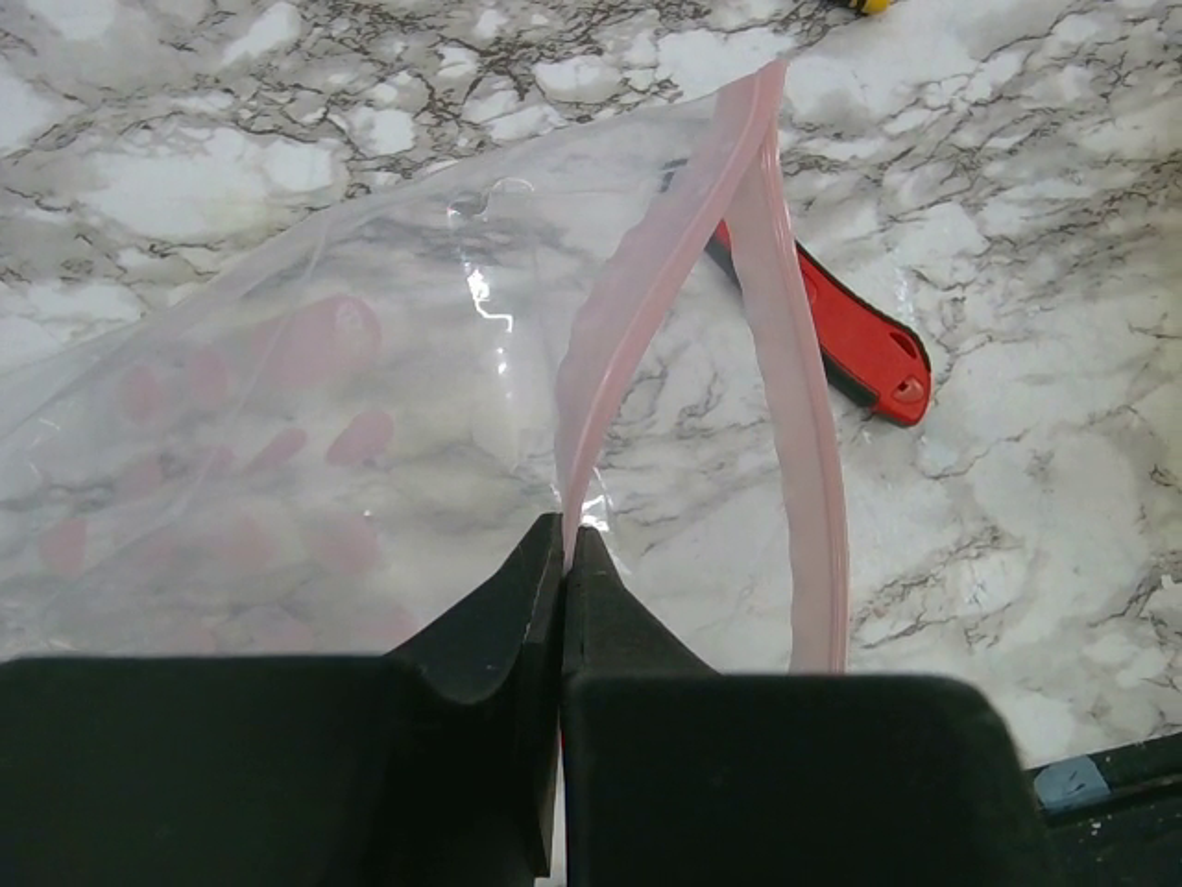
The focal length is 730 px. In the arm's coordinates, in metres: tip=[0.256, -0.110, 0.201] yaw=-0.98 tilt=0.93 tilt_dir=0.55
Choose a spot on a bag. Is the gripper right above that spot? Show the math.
Bag: pixel (314, 388)
Going straight down, the gripper lands at: (560, 513)
Gap right in the image ≈ -0.112 m
Gap up in the image ≈ 0.057 m
Image right, in the arm's axes = (cos(yaw), sin(yaw)) = (cos(-0.98), sin(-0.98)) = (0.557, -0.830)
Image up, in the arm's axes = (-sin(yaw), cos(yaw)) = (0.830, 0.557)
Move = gap right * image right + gap up * image up = -0.112 * (0.557, -0.830) + 0.057 * (0.830, 0.557) = (-0.015, 0.125) m
Goal = tip + move = (0.256, -0.110) + (-0.015, 0.125) = (0.241, 0.015) m
Length of the move = sqrt((-0.015)^2 + 0.125^2) = 0.126 m
Lined up (within 0.02 m)? 0.126 >= 0.02, so no
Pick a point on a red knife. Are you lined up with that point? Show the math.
Red knife: pixel (854, 350)
Going straight down, the gripper lands at: (560, 513)
Gap right in the image ≈ 0.130 m
Gap up in the image ≈ 0.072 m
Image right, in the arm's axes = (cos(yaw), sin(yaw)) = (cos(-0.98), sin(-0.98)) = (0.557, -0.830)
Image up, in the arm's axes = (-sin(yaw), cos(yaw)) = (0.830, 0.557)
Move = gap right * image right + gap up * image up = 0.130 * (0.557, -0.830) + 0.072 * (0.830, 0.557) = (0.132, -0.068) m
Goal = tip + move = (0.256, -0.110) + (0.132, -0.068) = (0.388, -0.178) m
Length of the move = sqrt(0.132^2 + (-0.068)^2) = 0.148 m
Lined up (within 0.02 m)? 0.148 >= 0.02, so no
